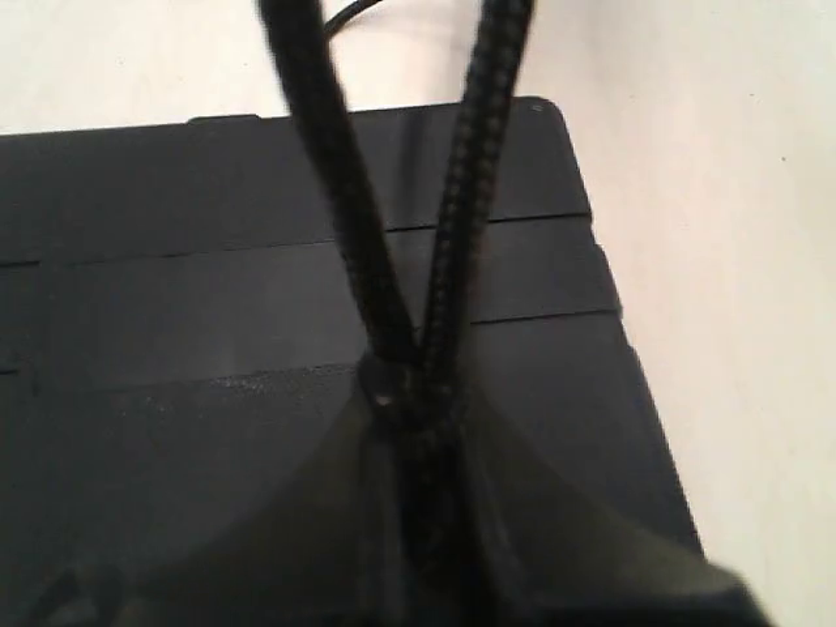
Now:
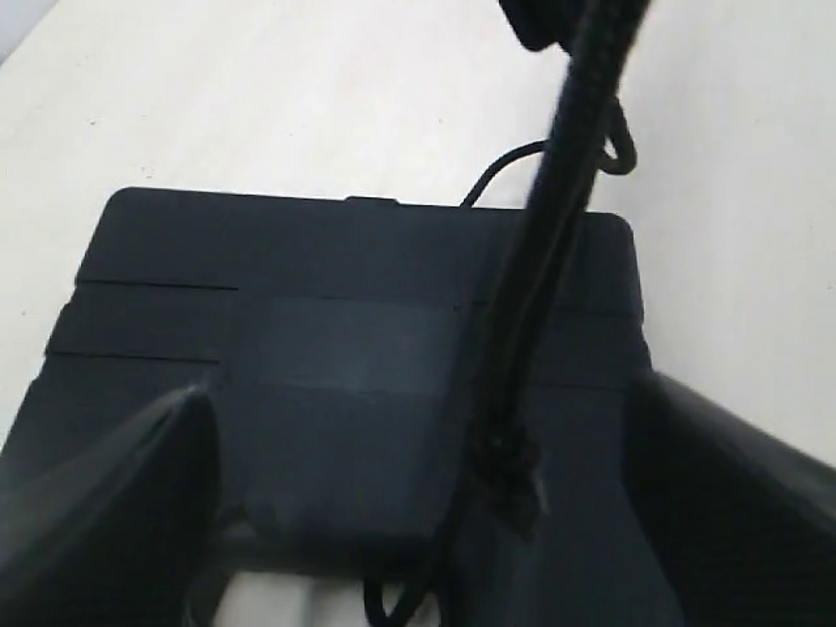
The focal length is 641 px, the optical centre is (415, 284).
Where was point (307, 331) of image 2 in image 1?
[147, 304]
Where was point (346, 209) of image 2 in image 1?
[190, 134]
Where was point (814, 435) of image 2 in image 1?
[799, 328]
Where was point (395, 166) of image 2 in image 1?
[259, 85]
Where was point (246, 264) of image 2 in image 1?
[48, 227]
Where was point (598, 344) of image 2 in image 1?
[541, 259]
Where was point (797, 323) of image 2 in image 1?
[758, 202]
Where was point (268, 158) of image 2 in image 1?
[91, 96]
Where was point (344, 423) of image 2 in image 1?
[213, 424]
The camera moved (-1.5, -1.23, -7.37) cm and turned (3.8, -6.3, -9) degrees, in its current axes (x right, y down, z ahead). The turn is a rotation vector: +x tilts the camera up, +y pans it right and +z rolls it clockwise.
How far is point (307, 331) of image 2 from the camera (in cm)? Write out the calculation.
In image 1: (147, 304)
Lens distortion: small
Without the rotation = (147, 304) rotated by (-3.8, 6.3, 9) degrees = (223, 310)
Disparity in x = 223 - 307 = -84 px
Pixels from centre = 223 - 415 = -192 px
Depth = (focal length × move right - pixels from centre × move ahead) / disparity = (641 × (-1.5) - (-192) × (-7.37)) / (-84) = (-961.5 - 1415.04) / (-84) = -2376.54 / (-84) = 28.3 cm
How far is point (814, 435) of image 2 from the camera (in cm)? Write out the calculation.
In image 1: (799, 328)
Lens distortion: small
Without the rotation = (799, 328) rotated by (-3.8, 6.3, 9) degrees = (890, 447)
Disparity in x = 890 - 814 = 76 px
Pixels from centre = 890 - 415 = 475 px
Depth = (focal length × move right - pixels from centre × move ahead) / disparity = (641 × (-1.5) - 475 × (-7.37)) / 76 = (-961.5 - (-3500.75)) / 76 = 2539.25 / 76 = 33.4 cm
